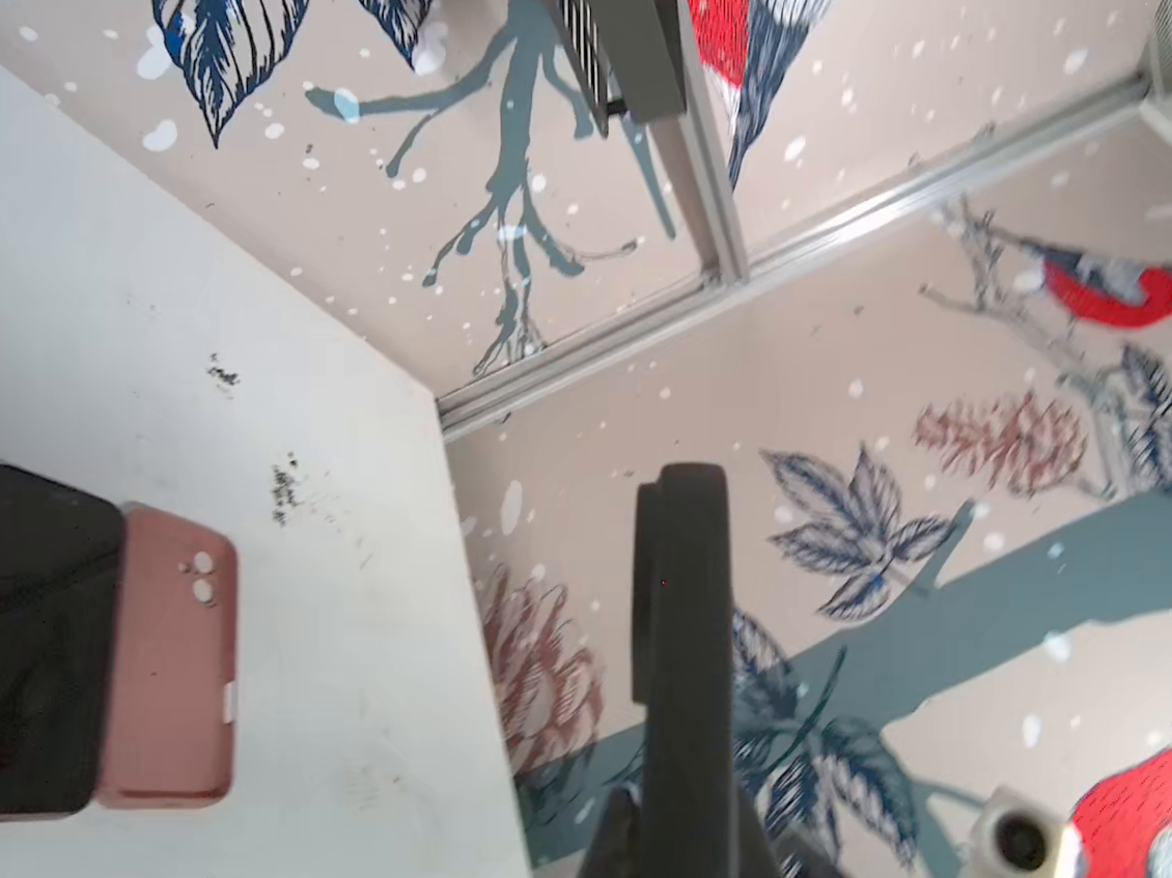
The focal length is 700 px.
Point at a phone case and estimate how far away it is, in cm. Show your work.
Position in the image: (167, 759)
Edge pixels: (162, 807), (191, 523)
Apparent size = √((191 - 162)² + (807 - 523)²) = 285 px
Actual size ≈ 15.1 cm
Depth = focal length · actual size / apparent size = 700 · 15.1 / 285 = 37.1 cm
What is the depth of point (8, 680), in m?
0.304
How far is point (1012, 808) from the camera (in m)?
0.302
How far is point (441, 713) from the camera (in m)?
0.627
